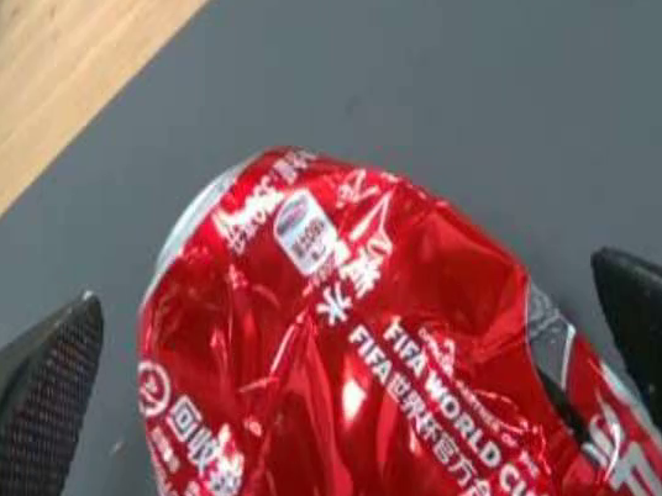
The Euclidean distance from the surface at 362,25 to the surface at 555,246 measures nine centimetres.
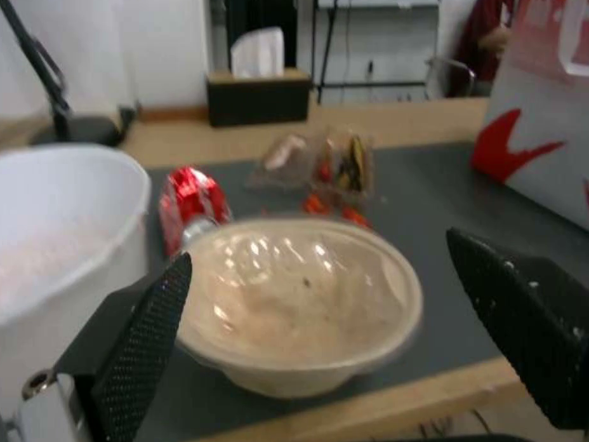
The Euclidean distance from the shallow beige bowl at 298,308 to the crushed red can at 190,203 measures nineteen centimetres.
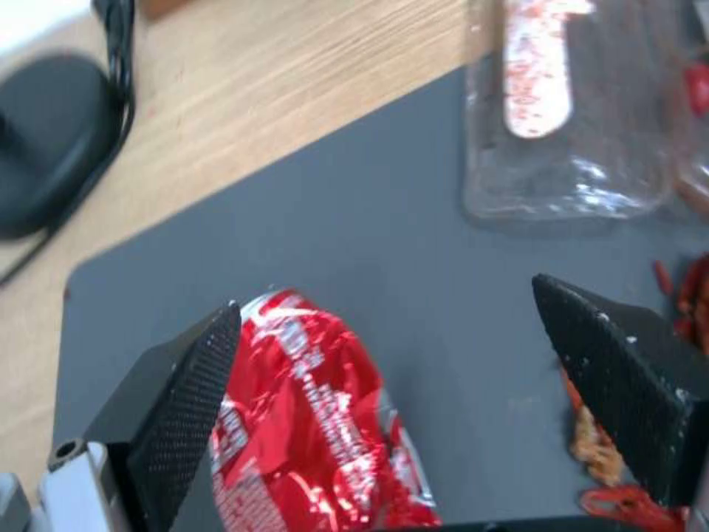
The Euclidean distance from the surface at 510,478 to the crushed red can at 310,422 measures ten centimetres.
